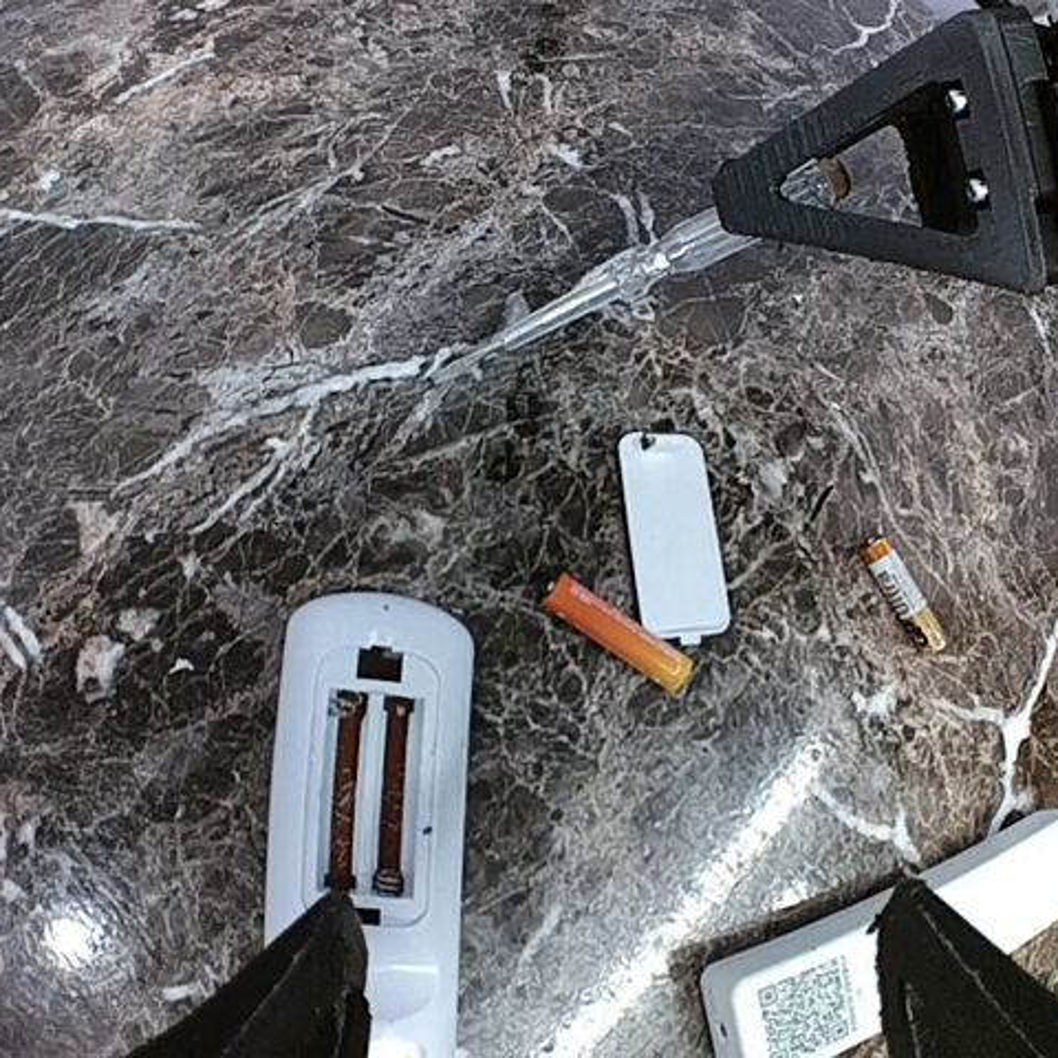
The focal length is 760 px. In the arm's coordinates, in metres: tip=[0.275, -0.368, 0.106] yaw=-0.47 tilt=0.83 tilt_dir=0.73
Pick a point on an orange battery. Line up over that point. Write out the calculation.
Orange battery: at (574, 605)
Spot straight below the gripper: (489, 869)
Offset right in the picture ≈ 0.019 m
Offset up in the picture ≈ 0.067 m
Picture right, in the arm's axes = (cos(yaw), sin(yaw)) = (cos(-0.47), sin(-0.47)) = (0.892, -0.453)
Picture up, in the arm's axes = (-sin(yaw), cos(yaw)) = (0.453, 0.892)
Move = offset right * picture right + offset up * picture up = 0.019 * (0.892, -0.453) + 0.067 * (0.453, 0.892) = (0.047, 0.051) m
Target = tip + move = (0.275, -0.368) + (0.047, 0.051) = (0.322, -0.317) m
Distance to move = sqrt(0.047^2 + 0.051^2) = 0.069 m
Already lined up (within 0.02 m)? 0.069 >= 0.02, so no
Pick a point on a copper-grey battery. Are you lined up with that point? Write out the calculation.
Copper-grey battery: at (898, 585)
Spot straight below the gripper: (489, 869)
Offset right in the picture ≈ 0.128 m
Offset up in the picture ≈ 0.080 m
Picture right, in the arm's axes = (cos(yaw), sin(yaw)) = (cos(-0.47), sin(-0.47)) = (0.892, -0.453)
Picture up, in the arm's axes = (-sin(yaw), cos(yaw)) = (0.453, 0.892)
Move = offset right * picture right + offset up * picture up = 0.128 * (0.892, -0.453) + 0.080 * (0.453, 0.892) = (0.150, 0.013) m
Target = tip + move = (0.275, -0.368) + (0.150, 0.013) = (0.425, -0.355) m
Distance to move = sqrt(0.150^2 + 0.013^2) = 0.151 m
Lined up (within 0.02 m)? 0.151 >= 0.02, so no
